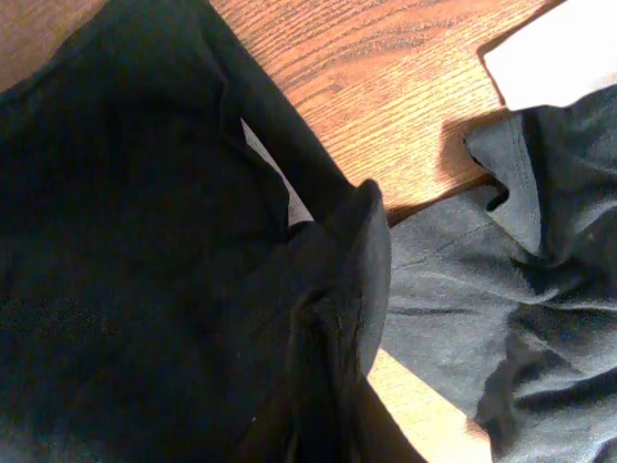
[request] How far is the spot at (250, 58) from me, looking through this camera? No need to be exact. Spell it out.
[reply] eight inches
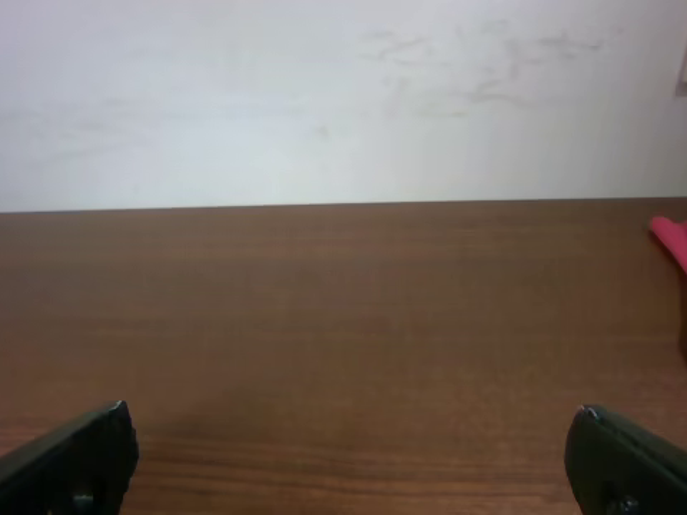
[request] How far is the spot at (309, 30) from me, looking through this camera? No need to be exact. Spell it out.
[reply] twenty-one inches
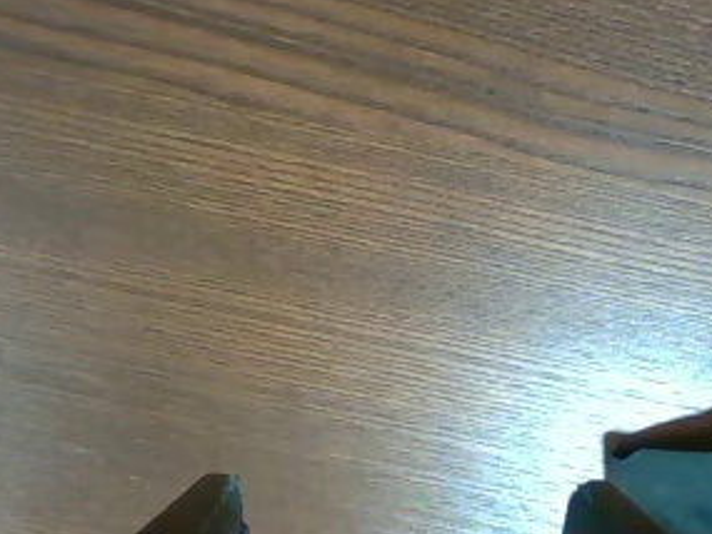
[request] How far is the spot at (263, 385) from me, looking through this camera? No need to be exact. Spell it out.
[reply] eleven inches
